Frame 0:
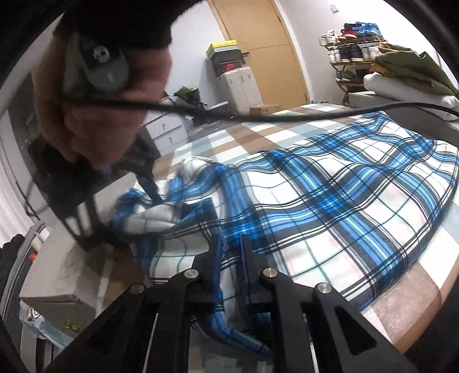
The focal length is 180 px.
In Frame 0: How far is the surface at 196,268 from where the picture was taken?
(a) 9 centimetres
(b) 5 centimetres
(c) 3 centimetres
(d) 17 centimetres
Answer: (a) 9 centimetres
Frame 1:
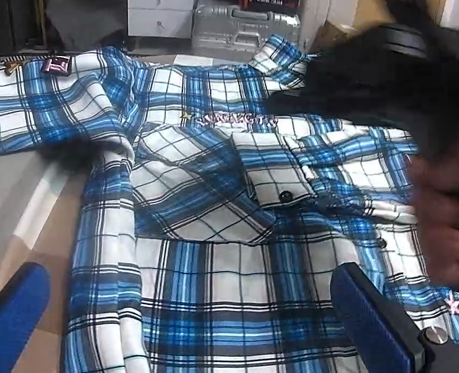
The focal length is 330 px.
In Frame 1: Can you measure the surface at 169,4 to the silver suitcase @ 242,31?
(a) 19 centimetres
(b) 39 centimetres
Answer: (b) 39 centimetres
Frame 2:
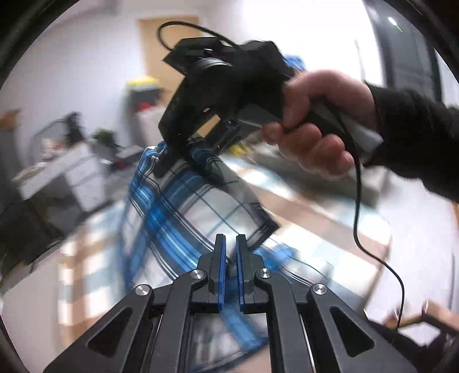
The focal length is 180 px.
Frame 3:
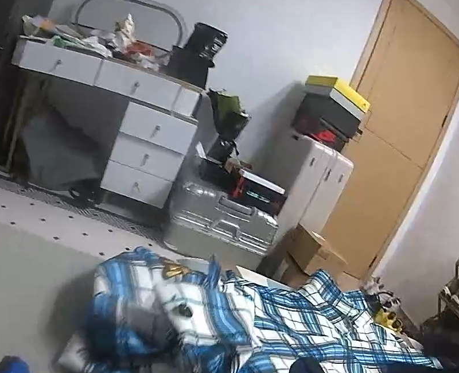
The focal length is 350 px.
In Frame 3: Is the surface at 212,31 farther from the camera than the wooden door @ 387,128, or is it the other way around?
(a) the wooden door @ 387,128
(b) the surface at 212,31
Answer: (a) the wooden door @ 387,128
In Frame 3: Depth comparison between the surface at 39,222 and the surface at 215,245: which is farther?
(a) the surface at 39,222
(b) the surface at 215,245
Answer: (b) the surface at 215,245
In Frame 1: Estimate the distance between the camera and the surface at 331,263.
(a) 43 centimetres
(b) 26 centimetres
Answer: (b) 26 centimetres
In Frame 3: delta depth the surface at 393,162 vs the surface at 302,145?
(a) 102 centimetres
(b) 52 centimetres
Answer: (b) 52 centimetres
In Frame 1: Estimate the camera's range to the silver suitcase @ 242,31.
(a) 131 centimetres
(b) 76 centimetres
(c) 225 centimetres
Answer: (a) 131 centimetres
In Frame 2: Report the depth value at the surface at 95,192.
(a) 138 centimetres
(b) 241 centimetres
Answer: (a) 138 centimetres
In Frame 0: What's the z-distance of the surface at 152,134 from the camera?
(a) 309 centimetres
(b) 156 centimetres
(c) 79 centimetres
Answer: (b) 156 centimetres
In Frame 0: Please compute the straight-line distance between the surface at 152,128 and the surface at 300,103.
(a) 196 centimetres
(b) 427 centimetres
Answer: (a) 196 centimetres
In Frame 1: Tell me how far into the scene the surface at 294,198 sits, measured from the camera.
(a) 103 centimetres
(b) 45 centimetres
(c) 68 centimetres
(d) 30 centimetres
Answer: (d) 30 centimetres
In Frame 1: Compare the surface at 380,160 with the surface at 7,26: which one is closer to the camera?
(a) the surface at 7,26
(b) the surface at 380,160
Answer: (b) the surface at 380,160
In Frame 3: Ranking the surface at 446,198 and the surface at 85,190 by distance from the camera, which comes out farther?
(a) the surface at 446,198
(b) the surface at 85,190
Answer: (a) the surface at 446,198
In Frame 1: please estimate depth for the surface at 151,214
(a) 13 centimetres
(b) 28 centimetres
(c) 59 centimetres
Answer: (b) 28 centimetres
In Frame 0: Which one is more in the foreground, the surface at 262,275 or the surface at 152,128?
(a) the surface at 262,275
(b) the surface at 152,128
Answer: (a) the surface at 262,275
